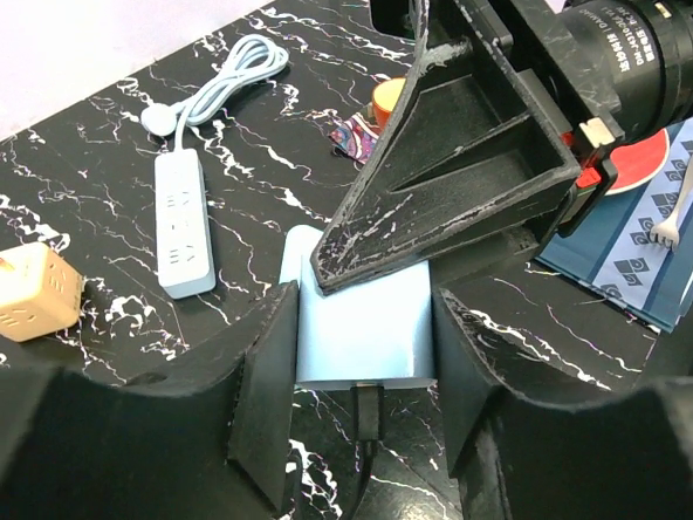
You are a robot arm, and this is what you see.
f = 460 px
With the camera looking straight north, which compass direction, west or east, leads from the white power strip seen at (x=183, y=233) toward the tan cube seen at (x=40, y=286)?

west

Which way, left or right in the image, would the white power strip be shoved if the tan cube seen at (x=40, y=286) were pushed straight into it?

right

